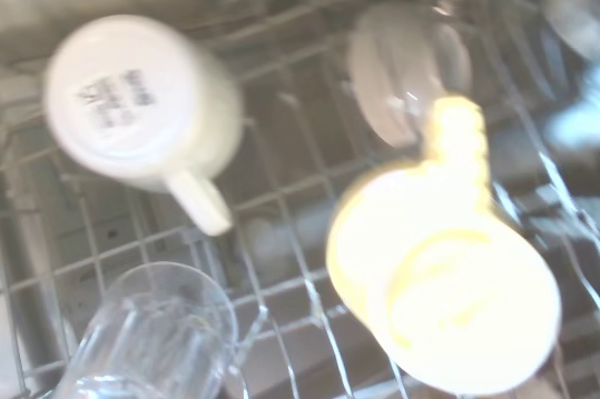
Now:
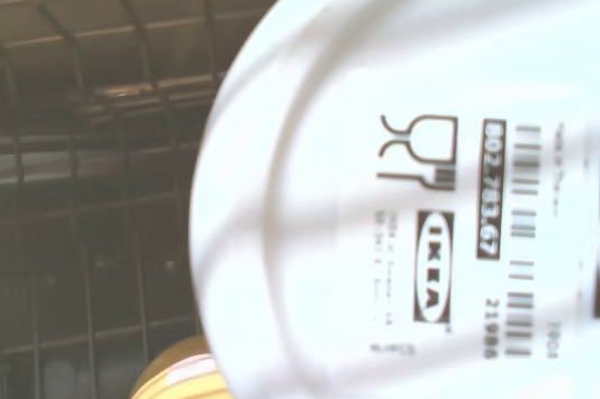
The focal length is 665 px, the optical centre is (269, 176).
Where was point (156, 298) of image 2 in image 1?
[327, 151]
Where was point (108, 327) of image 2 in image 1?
[288, 184]
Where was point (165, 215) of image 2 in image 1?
[320, 72]
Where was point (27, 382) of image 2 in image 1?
[227, 243]
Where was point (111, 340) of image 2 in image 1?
[294, 195]
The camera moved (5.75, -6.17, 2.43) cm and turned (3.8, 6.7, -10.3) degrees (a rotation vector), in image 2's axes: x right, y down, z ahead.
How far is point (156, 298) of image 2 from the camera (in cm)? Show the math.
In image 1: (327, 151)
Lens distortion: small
With the camera's turn undone = (327, 151) rotated by (-3.8, -6.7, 10.3) degrees = (249, 199)
Disparity in y = 199 − 298 = -99 px
Pixels from centre = 199 − 176 = 23 px
Depth = (focal length × move down − pixels from centre × move ahead) / disparity = (665 × (-6.17) − 23 × 2.43) / (-99) = (-4103.05 − 55.89) / (-99) = -4158.94 / (-99) = 42.0 cm
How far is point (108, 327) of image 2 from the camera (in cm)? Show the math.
In image 1: (288, 184)
Lens distortion: small
With the camera's turn undone = (288, 184) rotated by (-3.8, -6.7, 10.3) degrees = (205, 224)
Disparity in y = 224 − 327 = -103 px
Pixels from centre = 224 − 176 = 48 px
Depth = (focal length × move down − pixels from centre × move ahead) / disparity = (665 × (-6.17) − 48 × 2.43) / (-103) = (-4103.05 − 116.64) / (-103) = -4219.69 / (-103) = 41.0 cm
